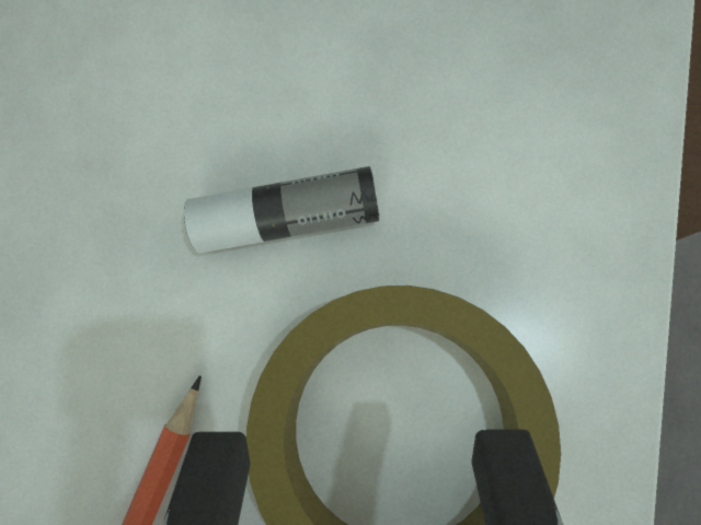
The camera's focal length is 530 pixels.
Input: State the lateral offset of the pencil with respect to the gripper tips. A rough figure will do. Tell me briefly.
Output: Best guess: 3 inches left.
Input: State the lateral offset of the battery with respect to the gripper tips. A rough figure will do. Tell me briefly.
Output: Best guess: 1 inch left.
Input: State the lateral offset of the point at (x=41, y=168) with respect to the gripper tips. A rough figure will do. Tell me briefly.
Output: Best guess: 5 inches left.
